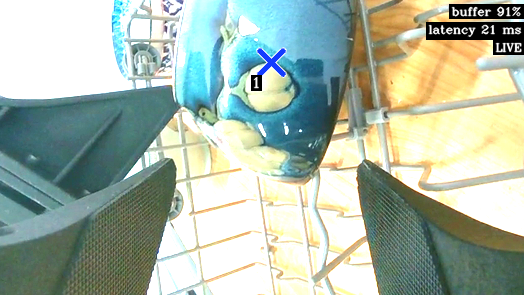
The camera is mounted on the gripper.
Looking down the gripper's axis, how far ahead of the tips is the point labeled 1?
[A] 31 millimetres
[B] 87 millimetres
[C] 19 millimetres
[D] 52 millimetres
[C]

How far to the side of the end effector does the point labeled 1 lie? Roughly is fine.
3 millimetres to the right

